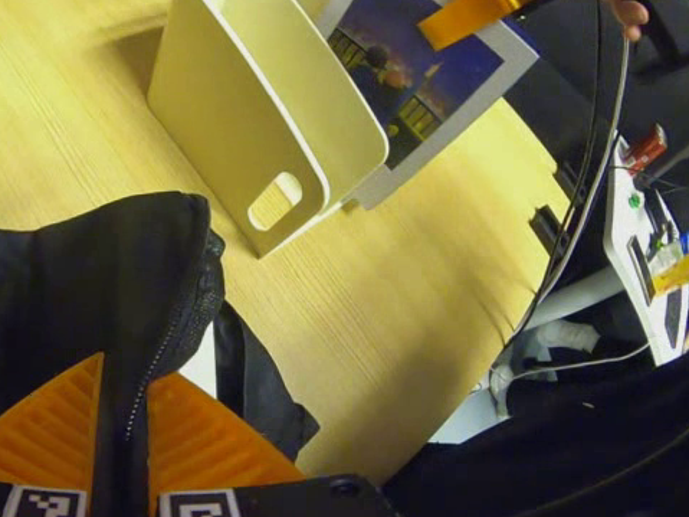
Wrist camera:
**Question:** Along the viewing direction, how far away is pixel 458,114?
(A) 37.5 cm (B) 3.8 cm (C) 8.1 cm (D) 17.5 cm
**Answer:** A

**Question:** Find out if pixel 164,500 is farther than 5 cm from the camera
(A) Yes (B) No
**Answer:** A

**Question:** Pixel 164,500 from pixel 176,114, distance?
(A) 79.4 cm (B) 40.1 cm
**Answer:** B

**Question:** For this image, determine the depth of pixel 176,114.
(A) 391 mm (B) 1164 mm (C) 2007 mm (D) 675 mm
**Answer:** A

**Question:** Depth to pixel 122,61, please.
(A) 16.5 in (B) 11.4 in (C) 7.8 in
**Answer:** A

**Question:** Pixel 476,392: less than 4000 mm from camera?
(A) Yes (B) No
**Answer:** A

